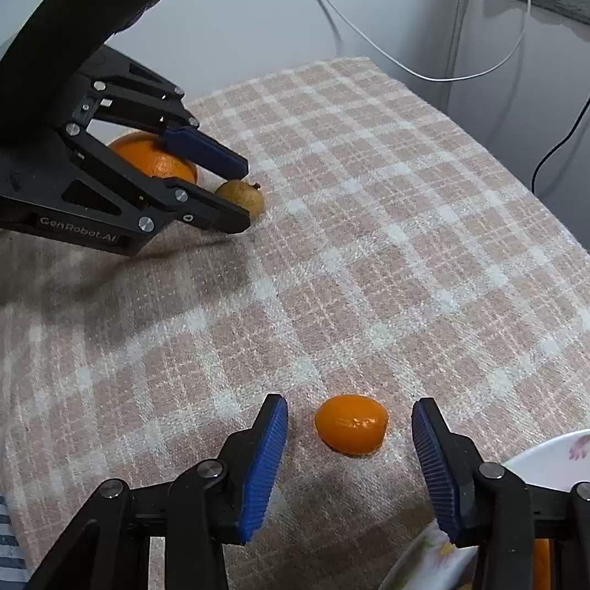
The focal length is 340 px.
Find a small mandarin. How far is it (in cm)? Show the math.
Location: (351, 423)
Endpoints: (314, 415), (385, 433)
Size in pixels = √((385 − 314)² + (433 − 415)²) = 73 px
Physical size ≈ 2.9 cm
Distance = focal length × physical size ÷ size in pixels = 340 × 2.9 ÷ 73 = 13.5 cm
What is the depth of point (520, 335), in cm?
15.9
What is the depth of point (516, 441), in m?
0.136
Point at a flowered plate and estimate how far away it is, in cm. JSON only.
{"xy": [554, 456], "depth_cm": 10.4}
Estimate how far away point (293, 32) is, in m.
0.261
